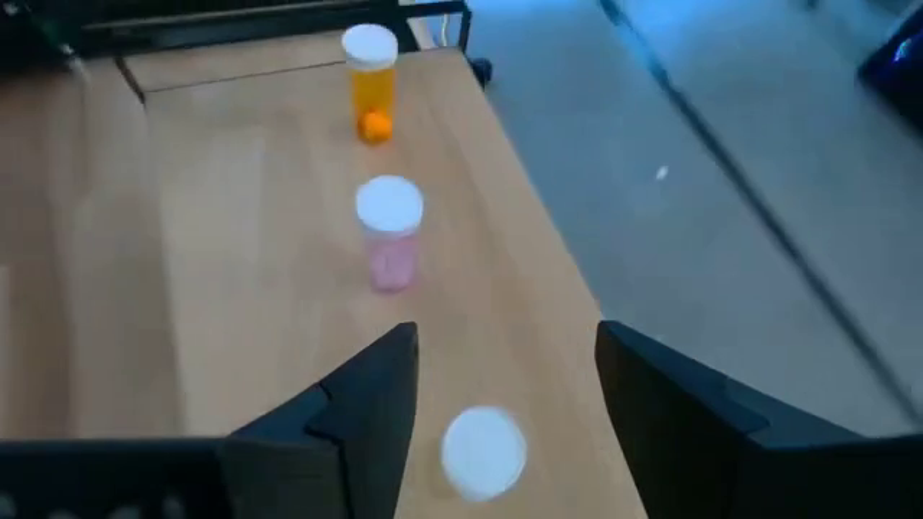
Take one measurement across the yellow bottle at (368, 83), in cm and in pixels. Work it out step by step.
Real size ≈ 2.2 cm
Edges: (351, 83), (394, 83)
Size in the image = 394 - 351 = 43 px
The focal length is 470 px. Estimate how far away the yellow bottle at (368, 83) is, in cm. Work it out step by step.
Distance from the camera = focal length * real size / size in the image = 470 * 2.2 / 43 = 24.0 cm
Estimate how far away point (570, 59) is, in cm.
188.0
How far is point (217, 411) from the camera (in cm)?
19.3
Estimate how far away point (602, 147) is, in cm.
168.0
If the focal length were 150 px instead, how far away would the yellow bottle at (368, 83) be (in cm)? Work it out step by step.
Distance from the camera = focal length * real size / size in the image = 150 * 2.2 / 43 = 7.7 cm
